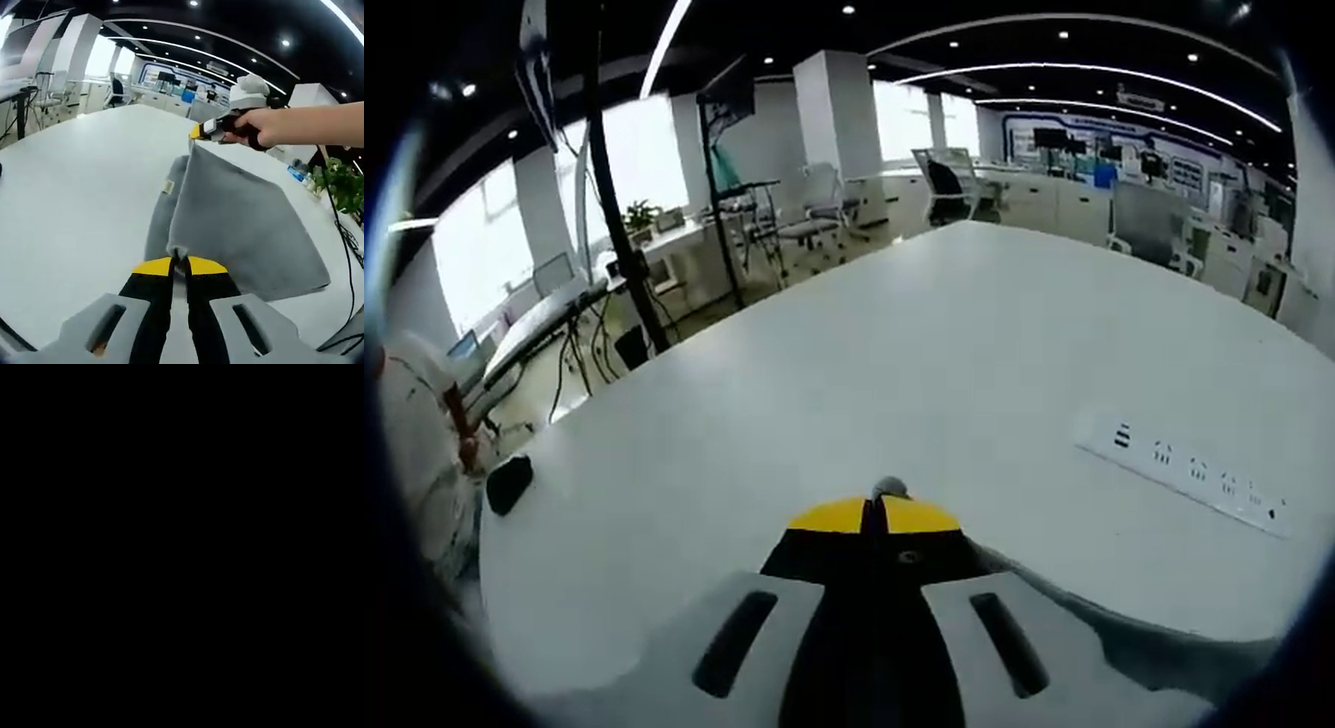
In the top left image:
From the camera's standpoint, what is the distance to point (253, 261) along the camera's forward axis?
18.5 centimetres

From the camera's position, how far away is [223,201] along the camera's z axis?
0.912 ft

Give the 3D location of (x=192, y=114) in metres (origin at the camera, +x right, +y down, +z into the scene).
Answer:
(0.149, -1.021, 2.268)

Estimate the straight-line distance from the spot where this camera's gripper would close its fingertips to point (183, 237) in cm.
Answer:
5.8

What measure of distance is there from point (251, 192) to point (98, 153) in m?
0.350

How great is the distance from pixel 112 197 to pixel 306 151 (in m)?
3.591

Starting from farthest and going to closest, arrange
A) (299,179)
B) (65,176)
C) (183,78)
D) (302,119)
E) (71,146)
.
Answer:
(183,78), (299,179), (71,146), (65,176), (302,119)

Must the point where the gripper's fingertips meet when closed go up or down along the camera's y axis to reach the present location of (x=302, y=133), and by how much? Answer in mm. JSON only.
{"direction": "up", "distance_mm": 114}

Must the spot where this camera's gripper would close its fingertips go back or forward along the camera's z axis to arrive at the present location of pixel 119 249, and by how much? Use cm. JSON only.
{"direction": "forward", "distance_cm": 2.5}

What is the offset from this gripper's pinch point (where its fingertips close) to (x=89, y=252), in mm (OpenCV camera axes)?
(-94, 17, 7)

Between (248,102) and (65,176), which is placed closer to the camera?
(65,176)

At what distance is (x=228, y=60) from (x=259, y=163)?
16.867 ft

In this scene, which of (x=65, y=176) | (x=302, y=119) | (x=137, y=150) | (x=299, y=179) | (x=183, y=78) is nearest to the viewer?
(x=302, y=119)

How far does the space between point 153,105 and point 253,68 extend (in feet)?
12.133

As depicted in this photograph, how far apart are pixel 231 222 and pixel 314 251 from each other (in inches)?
9.33

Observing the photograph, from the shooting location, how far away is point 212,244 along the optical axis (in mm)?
186

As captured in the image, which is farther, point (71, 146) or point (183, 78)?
point (183, 78)

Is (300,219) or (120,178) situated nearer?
(120,178)

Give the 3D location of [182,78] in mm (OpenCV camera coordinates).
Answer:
(-13, -3986, 5269)

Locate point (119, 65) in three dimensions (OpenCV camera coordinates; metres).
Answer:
(-2.429, -4.464, 4.620)

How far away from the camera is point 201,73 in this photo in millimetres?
5376

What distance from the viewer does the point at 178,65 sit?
5277mm

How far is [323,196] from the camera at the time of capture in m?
0.646

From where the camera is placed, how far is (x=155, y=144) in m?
0.422

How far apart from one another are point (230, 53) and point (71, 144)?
16.780 feet

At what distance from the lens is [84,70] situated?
9.118 feet

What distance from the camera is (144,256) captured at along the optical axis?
152 mm
